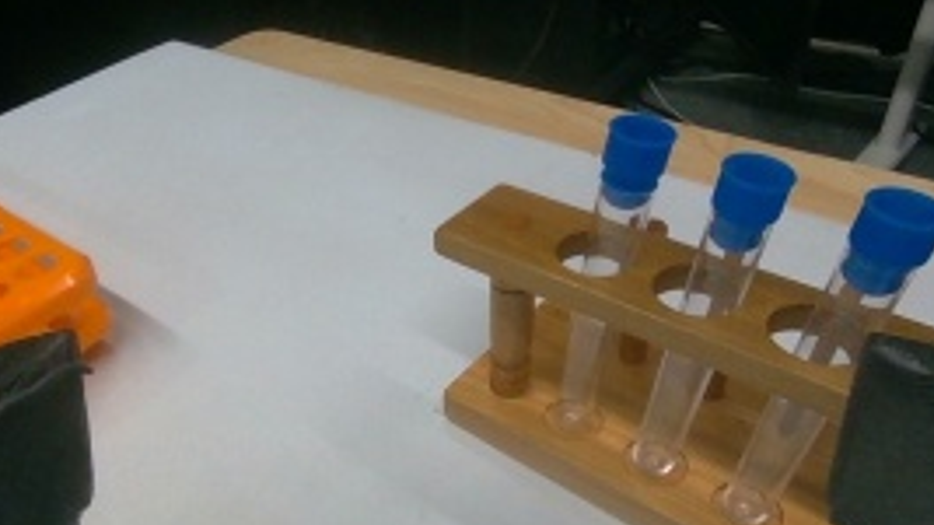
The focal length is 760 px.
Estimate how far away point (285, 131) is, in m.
0.490
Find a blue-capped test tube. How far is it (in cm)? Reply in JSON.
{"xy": [750, 197], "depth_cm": 17.0}
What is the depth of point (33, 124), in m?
0.544
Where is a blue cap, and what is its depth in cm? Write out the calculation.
Pixel: (904, 222)
Edge pixels: (859, 289), (918, 194)
Span in pixels = sqrt((918 - 859)**2 + (289 - 194)**2) = 112 px
Actual span ~ 2.2 cm
Distance = focal length * actual span / span in pixels = 760 * 2.2 / 112 = 14.9 cm
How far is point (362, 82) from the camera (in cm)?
58.8
